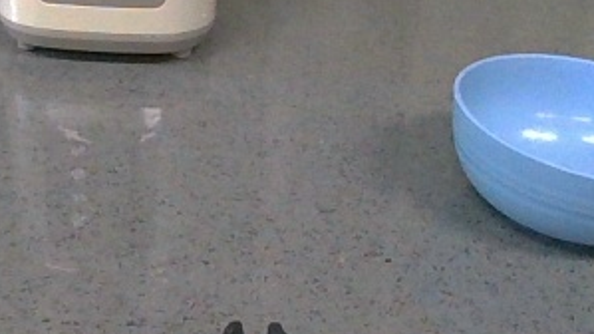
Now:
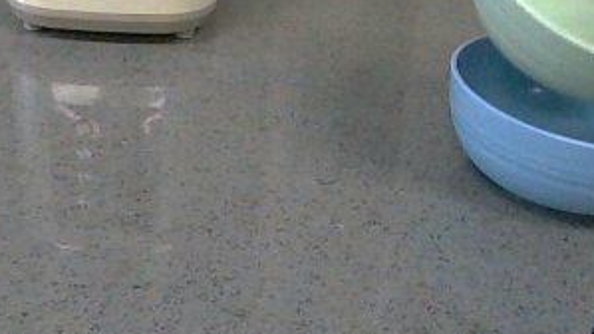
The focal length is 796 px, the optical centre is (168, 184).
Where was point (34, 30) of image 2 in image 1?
[28, 50]
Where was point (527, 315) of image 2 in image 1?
out of view
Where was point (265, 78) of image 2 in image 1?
[263, 99]
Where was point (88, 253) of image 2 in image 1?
[81, 287]
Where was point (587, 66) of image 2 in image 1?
moved
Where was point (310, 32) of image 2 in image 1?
[309, 51]
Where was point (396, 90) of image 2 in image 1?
[396, 112]
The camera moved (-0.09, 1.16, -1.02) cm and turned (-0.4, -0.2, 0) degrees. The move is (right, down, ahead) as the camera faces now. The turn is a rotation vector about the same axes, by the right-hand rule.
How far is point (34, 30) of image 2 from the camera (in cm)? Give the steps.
Same point in image 1: (28, 50)
Lens distortion: small
Without the rotation = (28, 50) rotated by (0.4, 0.2, 0) degrees = (31, 44)
Parallax in y = 44 − 30 = 14 px
Pixels from centre = 44 − 184 = -140 px
Depth = (focal length × move down − pixels from centre × move ahead) ÷ parallax = (796 × 1.16 − (-140) × (-1.02)) ÷ 14 = (923.36 − 142.8) ÷ 14 = 780.56 ÷ 14 = 55.8 cm
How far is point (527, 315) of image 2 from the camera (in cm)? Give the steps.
Same point in image 1: out of view, so can't triangulate
Depth ≈ 32.5 cm
